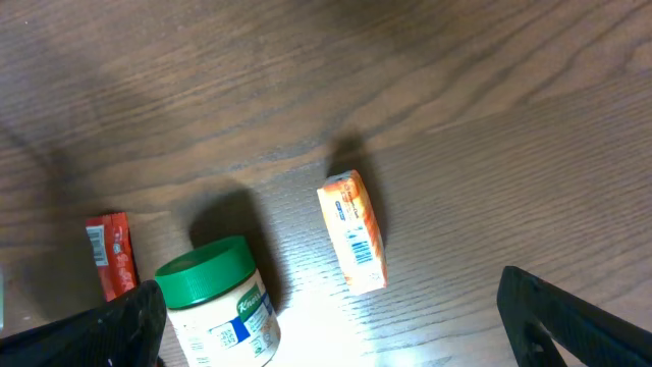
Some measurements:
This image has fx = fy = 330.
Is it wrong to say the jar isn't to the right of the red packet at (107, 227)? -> Yes
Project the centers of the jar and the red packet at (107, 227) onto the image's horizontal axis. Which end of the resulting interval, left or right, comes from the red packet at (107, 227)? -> Left
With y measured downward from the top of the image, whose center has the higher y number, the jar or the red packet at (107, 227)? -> The jar
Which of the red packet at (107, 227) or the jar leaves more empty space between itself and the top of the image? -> The jar
